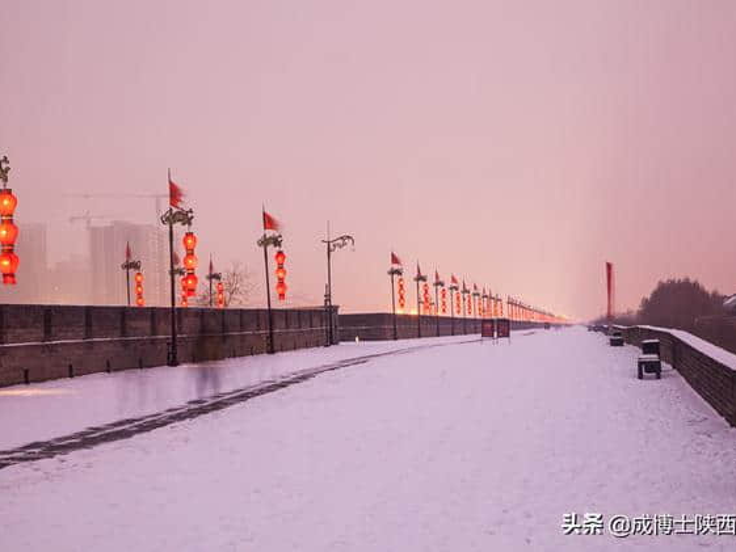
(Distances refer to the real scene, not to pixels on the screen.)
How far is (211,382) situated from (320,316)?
35.6m

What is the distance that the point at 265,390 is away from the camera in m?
24.5

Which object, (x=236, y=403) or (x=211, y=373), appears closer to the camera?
(x=236, y=403)

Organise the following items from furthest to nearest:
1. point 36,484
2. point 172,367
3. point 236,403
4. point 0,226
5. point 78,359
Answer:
point 172,367
point 78,359
point 0,226
point 236,403
point 36,484

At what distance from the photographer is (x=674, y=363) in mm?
29546

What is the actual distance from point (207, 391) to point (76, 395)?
3856 millimetres

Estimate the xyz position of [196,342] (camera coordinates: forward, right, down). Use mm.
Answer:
(40506, -8895, 3464)

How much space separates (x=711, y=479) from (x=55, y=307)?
2484cm

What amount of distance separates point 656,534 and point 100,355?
90.6 feet

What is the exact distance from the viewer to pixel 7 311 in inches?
1039

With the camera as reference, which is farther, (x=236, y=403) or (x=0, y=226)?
(x=0, y=226)

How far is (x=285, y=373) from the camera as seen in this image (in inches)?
1264

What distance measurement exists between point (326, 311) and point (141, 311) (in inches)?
1153

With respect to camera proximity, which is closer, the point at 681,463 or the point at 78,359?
the point at 681,463

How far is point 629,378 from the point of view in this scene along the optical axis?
2647 cm

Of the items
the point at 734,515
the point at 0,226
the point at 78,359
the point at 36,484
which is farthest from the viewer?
the point at 78,359

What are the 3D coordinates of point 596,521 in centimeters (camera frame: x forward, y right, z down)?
(803, 236, 253)

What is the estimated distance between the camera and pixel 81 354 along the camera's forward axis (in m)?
30.4

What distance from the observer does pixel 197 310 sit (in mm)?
40944

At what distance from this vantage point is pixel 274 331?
170 ft

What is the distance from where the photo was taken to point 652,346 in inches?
1115

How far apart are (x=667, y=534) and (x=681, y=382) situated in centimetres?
1835

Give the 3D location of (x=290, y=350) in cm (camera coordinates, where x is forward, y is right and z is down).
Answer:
(5422, -537, 519)
